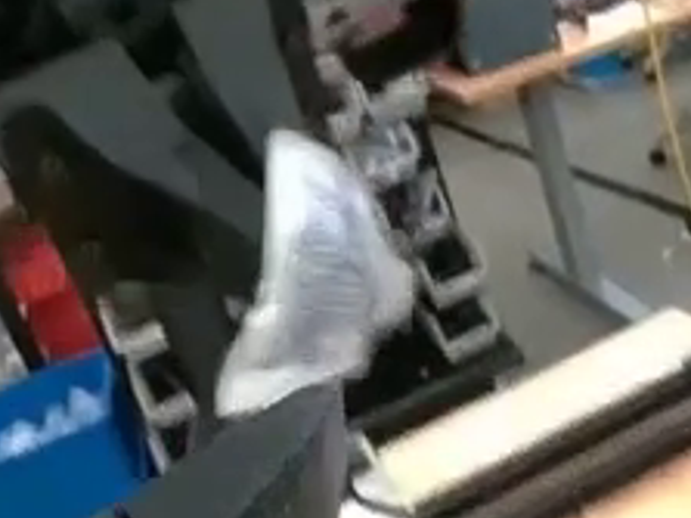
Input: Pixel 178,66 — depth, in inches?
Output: 9.3 inches or so.
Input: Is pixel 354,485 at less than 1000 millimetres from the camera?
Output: yep
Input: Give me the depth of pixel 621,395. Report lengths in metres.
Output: It's 0.750 metres away.
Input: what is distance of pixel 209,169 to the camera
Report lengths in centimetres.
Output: Depth: 20.5 centimetres.
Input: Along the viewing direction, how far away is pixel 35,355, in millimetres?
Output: Depth: 2592 millimetres.
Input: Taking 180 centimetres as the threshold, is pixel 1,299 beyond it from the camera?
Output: yep
